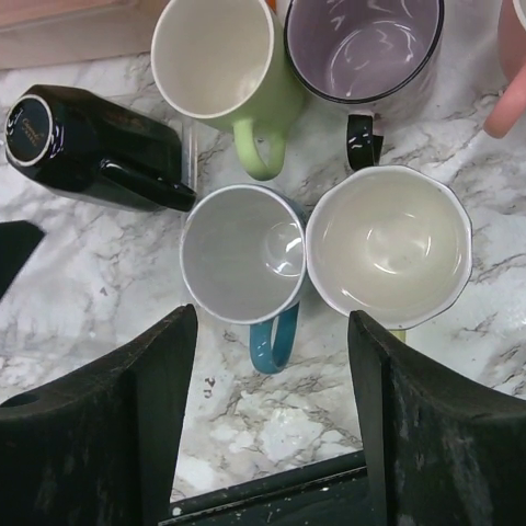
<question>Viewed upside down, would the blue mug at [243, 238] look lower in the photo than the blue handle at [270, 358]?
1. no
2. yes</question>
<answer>2</answer>
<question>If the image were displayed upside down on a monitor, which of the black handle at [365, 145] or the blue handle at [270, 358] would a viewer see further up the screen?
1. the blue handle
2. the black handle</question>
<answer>1</answer>
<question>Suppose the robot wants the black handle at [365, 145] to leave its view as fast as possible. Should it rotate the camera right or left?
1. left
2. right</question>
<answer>1</answer>
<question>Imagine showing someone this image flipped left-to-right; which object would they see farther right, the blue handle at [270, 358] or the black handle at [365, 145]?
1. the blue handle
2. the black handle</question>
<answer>1</answer>
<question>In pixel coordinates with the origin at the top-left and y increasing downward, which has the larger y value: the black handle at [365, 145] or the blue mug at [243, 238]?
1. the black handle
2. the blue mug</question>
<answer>2</answer>
